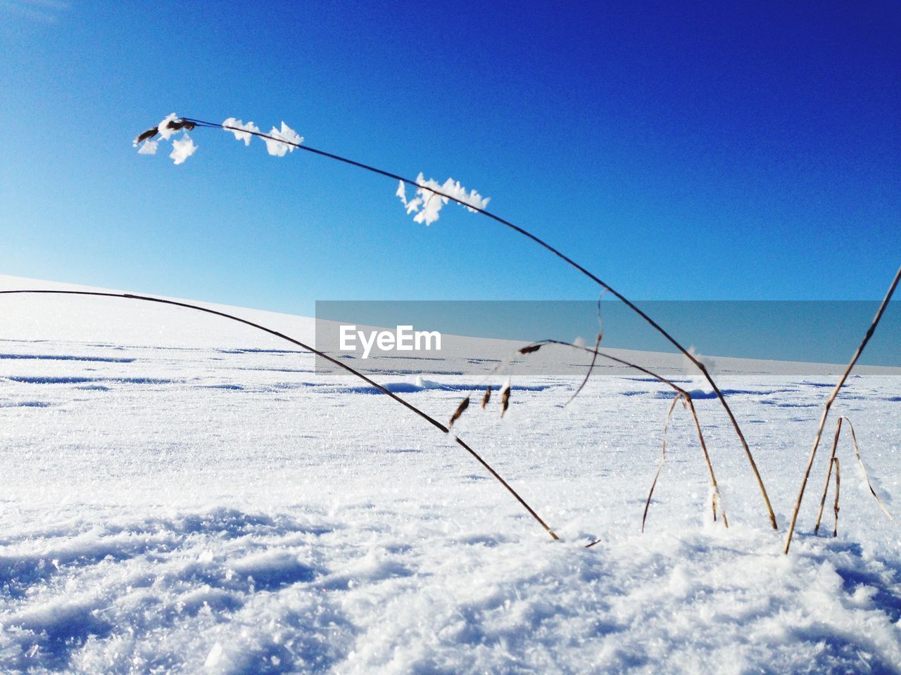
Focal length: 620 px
**Estimate depth: the arching grass stalk located at 540,243. [inches] Digits only.**
14.0

